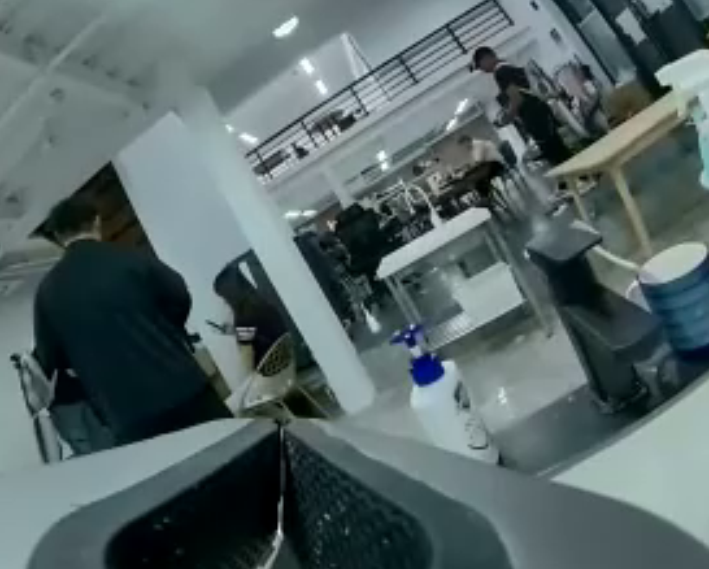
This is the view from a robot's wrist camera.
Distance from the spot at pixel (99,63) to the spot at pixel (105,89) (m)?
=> ~0.19 m
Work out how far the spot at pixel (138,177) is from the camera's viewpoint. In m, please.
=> ~2.88 m
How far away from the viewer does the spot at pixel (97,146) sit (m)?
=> ~2.56 m
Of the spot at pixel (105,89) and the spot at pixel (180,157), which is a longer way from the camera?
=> the spot at pixel (180,157)
